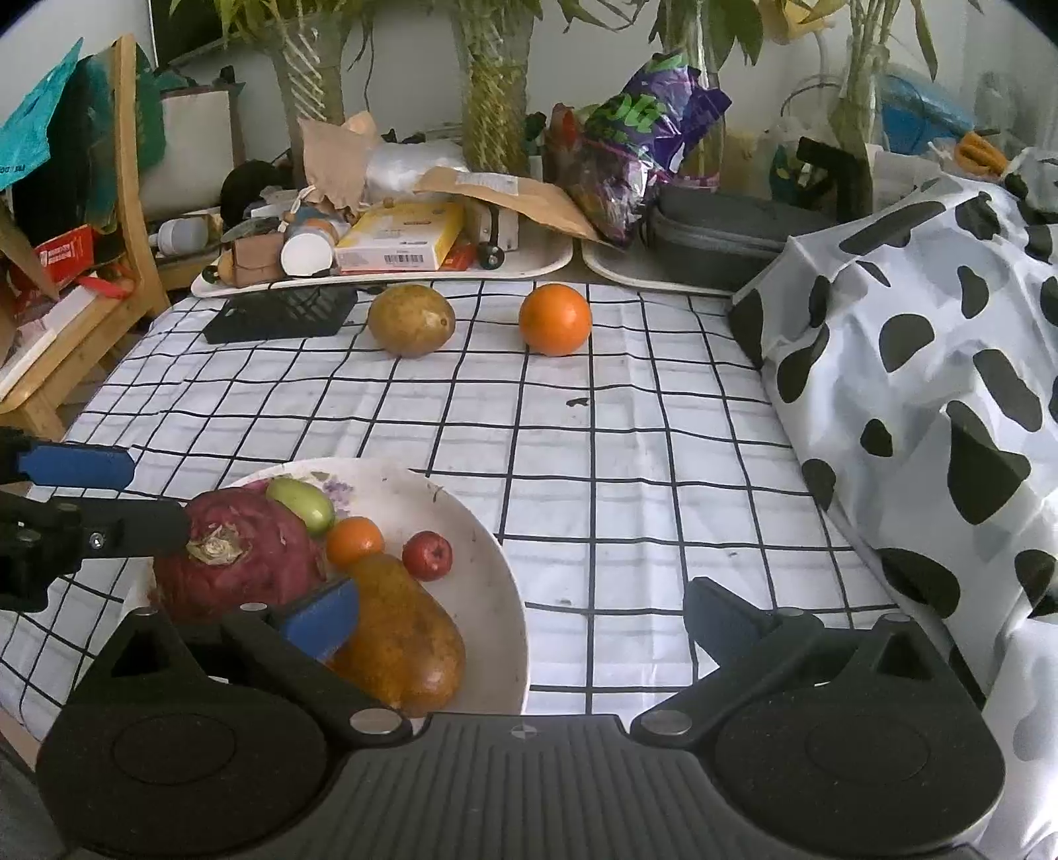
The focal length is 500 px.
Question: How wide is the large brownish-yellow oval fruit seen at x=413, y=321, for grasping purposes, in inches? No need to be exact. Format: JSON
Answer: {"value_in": 2}

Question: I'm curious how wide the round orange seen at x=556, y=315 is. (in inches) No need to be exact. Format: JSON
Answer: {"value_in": 2}

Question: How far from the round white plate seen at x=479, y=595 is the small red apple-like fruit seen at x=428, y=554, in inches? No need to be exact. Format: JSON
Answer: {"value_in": 1}

